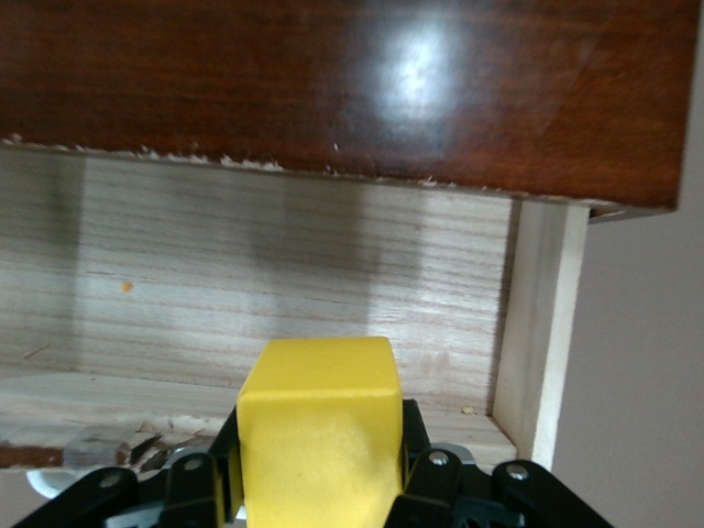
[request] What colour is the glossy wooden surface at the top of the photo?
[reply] Dark reddish brown
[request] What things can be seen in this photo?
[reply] A block in a black gripper, an open wooden drawer, a glossy wooden furniture top and a plain surface to the right.
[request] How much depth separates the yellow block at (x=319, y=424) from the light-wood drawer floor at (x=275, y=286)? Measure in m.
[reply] 0.111 metres
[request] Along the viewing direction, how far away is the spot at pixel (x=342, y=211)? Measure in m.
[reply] 0.237 metres
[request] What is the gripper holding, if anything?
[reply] A yellow block
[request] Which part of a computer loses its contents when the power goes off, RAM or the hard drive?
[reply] RAM
